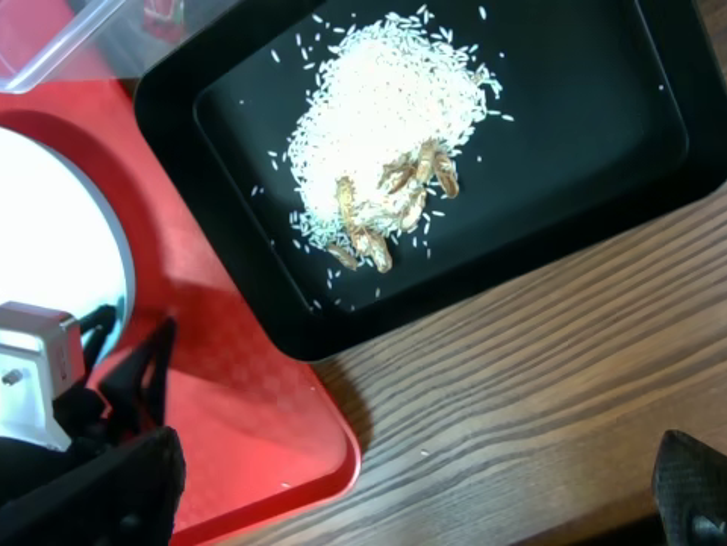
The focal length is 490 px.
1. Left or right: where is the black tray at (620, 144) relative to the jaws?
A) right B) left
A
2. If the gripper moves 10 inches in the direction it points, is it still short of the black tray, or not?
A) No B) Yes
A
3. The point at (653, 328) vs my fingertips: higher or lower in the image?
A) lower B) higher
B
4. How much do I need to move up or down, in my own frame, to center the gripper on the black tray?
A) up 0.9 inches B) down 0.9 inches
A
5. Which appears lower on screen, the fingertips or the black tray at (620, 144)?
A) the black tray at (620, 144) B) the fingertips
B
